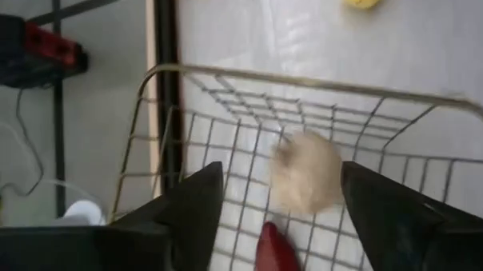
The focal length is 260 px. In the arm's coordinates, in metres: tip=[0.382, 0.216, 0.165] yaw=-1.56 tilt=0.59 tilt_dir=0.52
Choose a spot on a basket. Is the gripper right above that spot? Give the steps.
Basket: pixel (429, 139)
Going straight down, the gripper lands at: (319, 171)
Error right in the picture ~ 0.102 m
Error up in the picture ~ 0.030 m
Picture right, in the arm's axes = (cos(yaw), sin(yaw)) = (cos(-1.56), sin(-1.56)) = (0.011, -1.000)
Picture up, in the arm's axes = (-sin(yaw), cos(yaw)) = (1.000, 0.011)
Move = error right * picture right + error up * picture up = 0.102 * (0.011, -1.000) + 0.030 * (1.000, 0.011) = (0.031, -0.102) m
Goal = tip + move = (0.382, 0.216) + (0.031, -0.102) = (0.413, 0.114) m
Length of the move = sqrt(0.031**2 + (-0.102)**2) = 0.107 m
Lined up (within 0.02 m)? 0.107 >= 0.02, so no
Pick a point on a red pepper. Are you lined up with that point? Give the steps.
Red pepper: pixel (276, 258)
Going straight down, the gripper lands at: (319, 171)
Error right in the picture ~ -0.042 m
Error up in the picture ~ -0.083 m
Picture right, in the arm's axes = (cos(yaw), sin(yaw)) = (cos(-1.56), sin(-1.56)) = (0.011, -1.000)
Picture up, in the arm's axes = (-sin(yaw), cos(yaw)) = (1.000, 0.011)
Move = error right * picture right + error up * picture up = -0.042 * (0.011, -1.000) + (-0.083) * (1.000, 0.011) = (-0.083, 0.041) m
Goal = tip + move = (0.382, 0.216) + (-0.083, 0.041) = (0.299, 0.257) m
Length of the move = sqrt((-0.083)**2 + 0.041**2) = 0.093 m
Lined up (within 0.02 m)? 0.093 >= 0.02, so no
